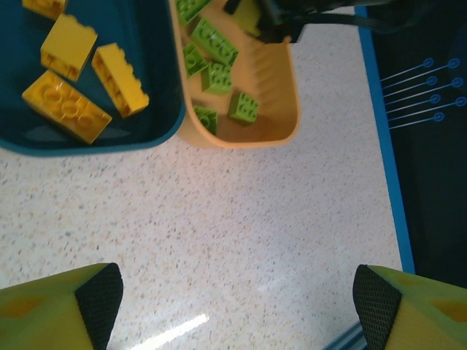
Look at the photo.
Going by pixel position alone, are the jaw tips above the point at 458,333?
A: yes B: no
A

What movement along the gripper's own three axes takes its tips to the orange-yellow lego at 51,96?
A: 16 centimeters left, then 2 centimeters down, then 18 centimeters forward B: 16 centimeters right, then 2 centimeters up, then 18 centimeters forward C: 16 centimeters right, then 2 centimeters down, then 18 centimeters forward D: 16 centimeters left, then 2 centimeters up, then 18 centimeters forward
D

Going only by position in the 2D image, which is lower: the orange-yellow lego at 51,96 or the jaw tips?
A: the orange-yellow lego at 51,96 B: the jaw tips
B

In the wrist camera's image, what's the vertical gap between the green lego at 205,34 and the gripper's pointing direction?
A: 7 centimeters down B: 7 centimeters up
B

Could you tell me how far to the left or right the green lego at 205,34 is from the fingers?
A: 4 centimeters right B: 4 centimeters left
B

